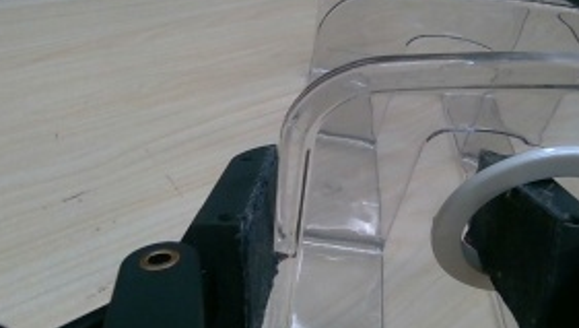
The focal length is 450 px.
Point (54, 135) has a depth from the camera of 27.2 cm.
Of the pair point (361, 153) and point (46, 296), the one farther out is point (361, 153).
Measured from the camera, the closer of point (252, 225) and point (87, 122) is point (252, 225).
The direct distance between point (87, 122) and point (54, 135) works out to 1.9 cm.
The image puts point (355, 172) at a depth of 25.6 cm.
